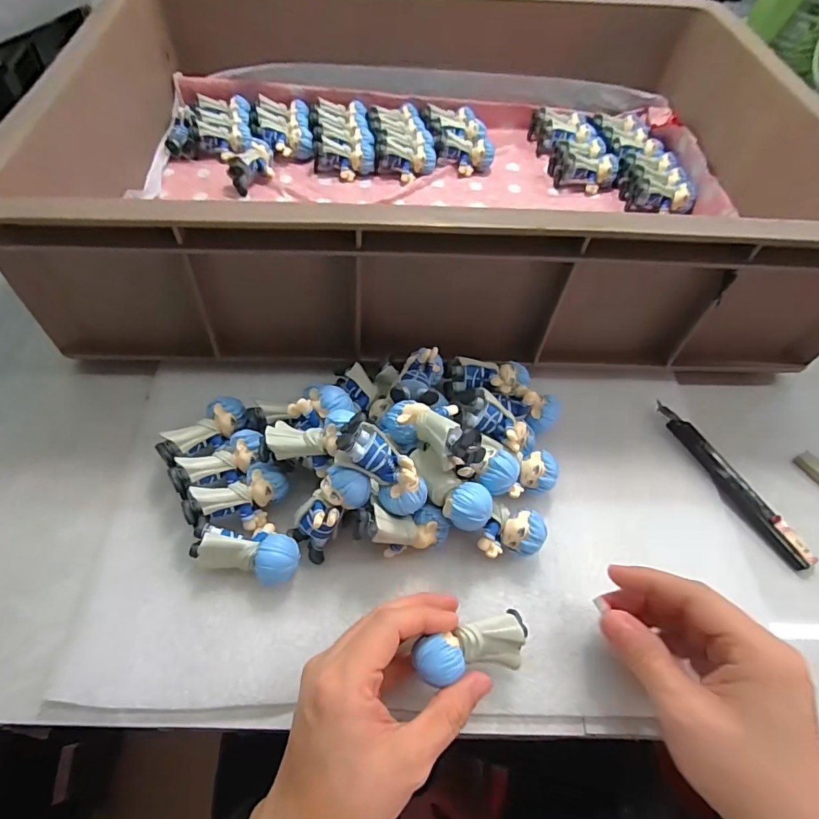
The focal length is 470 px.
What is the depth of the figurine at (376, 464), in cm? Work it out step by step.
Edges: (342, 428), (421, 508)
Real span ≈ 6.2 cm
Span in pixels = √((421 − 342)² + (508 − 428)²) = 112 px
Depth = focal length × real span / span in pixels = 470 × 6.2 / 112 = 26.0 cm
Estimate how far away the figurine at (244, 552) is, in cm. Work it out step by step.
Edges: (197, 538), (298, 566)
Real span ≈ 6.3 cm
Span in pixels = √((298 − 197)² + (566 − 538)²) = 105 px
Depth = focal length × real span / span in pixels = 470 × 6.3 / 105 = 28.2 cm
